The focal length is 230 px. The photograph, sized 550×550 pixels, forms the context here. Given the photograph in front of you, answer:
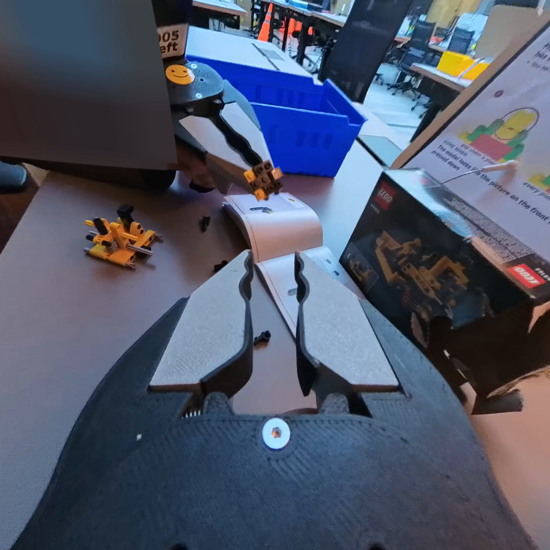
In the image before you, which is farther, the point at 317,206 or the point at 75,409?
the point at 317,206

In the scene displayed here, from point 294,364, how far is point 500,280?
0.158m

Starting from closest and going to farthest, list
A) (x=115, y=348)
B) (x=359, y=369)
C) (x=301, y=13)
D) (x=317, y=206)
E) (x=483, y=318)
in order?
1. (x=359, y=369)
2. (x=483, y=318)
3. (x=115, y=348)
4. (x=317, y=206)
5. (x=301, y=13)

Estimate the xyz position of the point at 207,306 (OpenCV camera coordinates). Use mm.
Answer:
(-26, 12, 90)

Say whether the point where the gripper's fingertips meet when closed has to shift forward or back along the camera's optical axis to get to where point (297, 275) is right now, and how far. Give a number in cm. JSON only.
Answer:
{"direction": "back", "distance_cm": 2.8}

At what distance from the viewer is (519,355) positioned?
0.470 ft

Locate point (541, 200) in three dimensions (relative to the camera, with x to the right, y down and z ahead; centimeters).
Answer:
(23.4, -6.5, 20.3)

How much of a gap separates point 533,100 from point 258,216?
284 mm

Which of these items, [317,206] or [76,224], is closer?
[76,224]

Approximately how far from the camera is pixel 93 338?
0.633 ft

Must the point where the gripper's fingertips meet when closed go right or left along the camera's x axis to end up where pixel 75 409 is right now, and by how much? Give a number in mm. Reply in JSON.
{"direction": "left", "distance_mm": 140}

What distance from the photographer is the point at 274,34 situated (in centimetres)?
457.7

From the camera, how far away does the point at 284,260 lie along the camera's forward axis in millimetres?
281

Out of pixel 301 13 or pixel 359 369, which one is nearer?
pixel 359 369

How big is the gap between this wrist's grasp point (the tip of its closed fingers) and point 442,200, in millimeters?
143

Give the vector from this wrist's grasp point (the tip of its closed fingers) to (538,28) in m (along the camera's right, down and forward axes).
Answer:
(0.253, -0.222, 0.069)

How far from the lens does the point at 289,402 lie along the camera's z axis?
188 mm

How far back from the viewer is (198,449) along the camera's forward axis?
0.047 metres

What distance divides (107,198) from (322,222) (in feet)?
0.966

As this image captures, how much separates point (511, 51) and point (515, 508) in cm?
40.9

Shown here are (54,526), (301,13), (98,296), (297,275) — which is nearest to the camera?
(54,526)

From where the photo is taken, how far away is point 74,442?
51 mm

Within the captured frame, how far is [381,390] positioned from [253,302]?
0.605 feet

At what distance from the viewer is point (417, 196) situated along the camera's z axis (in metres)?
0.184

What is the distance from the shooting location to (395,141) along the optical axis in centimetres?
61.6

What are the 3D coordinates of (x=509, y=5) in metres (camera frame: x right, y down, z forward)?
(1.297, -1.492, 1.278)

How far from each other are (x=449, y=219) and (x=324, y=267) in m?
0.136
